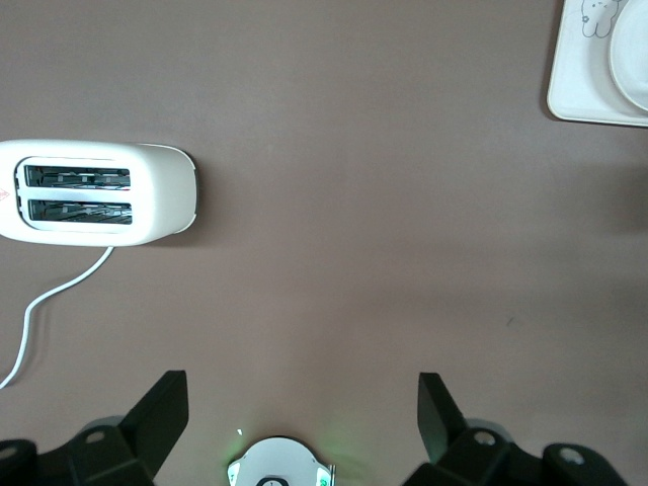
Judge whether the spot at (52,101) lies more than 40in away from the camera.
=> nope
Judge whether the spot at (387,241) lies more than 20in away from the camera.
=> yep
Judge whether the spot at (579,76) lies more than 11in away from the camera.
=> yep
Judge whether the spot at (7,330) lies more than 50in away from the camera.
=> nope
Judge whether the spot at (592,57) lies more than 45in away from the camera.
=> nope
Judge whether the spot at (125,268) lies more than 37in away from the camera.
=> nope
